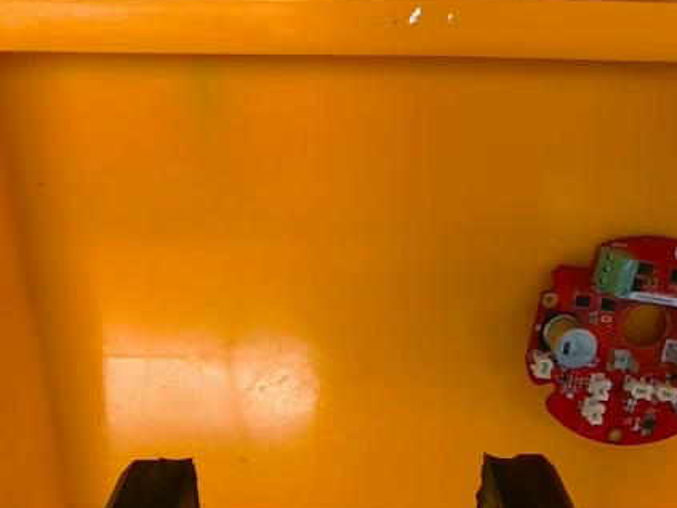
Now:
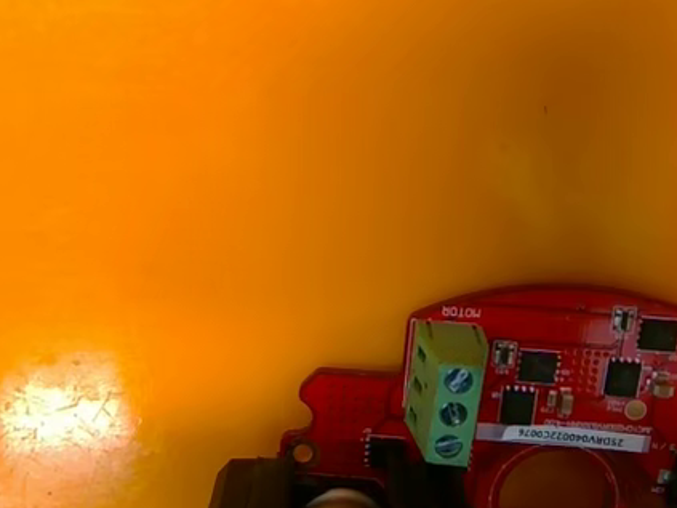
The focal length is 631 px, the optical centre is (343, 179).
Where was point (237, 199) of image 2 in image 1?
[529, 199]
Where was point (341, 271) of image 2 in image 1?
[563, 229]
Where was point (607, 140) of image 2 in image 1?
[669, 183]
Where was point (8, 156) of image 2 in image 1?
[449, 180]
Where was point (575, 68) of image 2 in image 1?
[660, 156]
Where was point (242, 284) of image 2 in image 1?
[524, 232]
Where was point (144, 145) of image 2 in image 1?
[499, 178]
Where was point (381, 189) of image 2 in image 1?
[583, 198]
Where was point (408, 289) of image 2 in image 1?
[587, 237]
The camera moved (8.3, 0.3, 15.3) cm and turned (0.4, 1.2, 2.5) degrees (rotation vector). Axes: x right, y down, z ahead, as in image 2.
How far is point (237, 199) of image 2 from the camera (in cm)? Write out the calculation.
Match in image 1: (529, 199)
Lens distortion: small
With the camera's turn undone = (529, 199) rotated by (-0.4, -1.2, -2.5) degrees = (516, 195)
Parallax in x = 516 - 237 = 279 px
Pixels from centre = 516 - 343 = 173 px
Depth = (focal length * move right - pixels from centre * move ahead) / parallax = (631 * 8.3 - 173 * 15.3) / 279 = (5237.3 - 2646.9) / 279 = 2590.4 / 279 = 9.3 cm
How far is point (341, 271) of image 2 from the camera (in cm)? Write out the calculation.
Match in image 1: (563, 229)
Lens distortion: small
With the camera's turn undone = (563, 229) rotated by (-0.4, -1.2, -2.5) degrees = (550, 224)
Parallax in x = 550 - 341 = 209 px
Pixels from centre = 550 - 343 = 207 px
Depth = (focal length * move right - pixels from centre * move ahead) / parallax = (631 * 8.3 - 207 * 15.3) / 209 = (5237.3 - 3167.1) / 209 = 2070.2 / 209 = 9.9 cm
